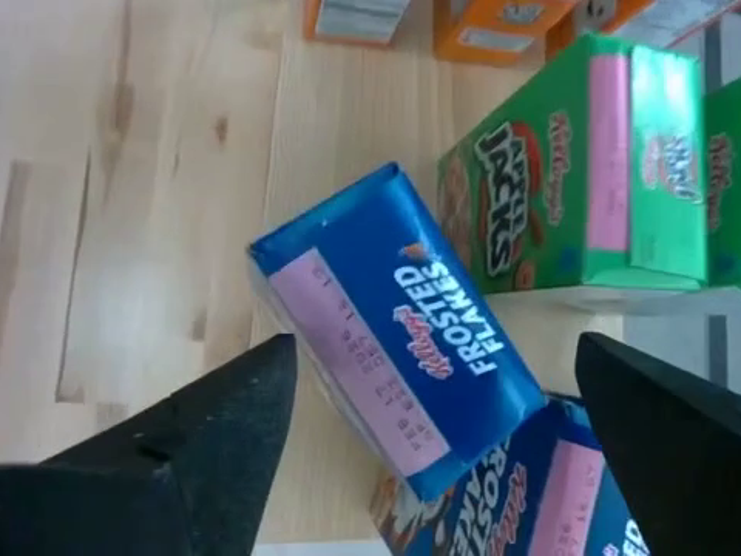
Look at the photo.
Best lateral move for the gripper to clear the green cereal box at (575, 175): left.
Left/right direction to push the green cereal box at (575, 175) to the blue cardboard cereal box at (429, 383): left.
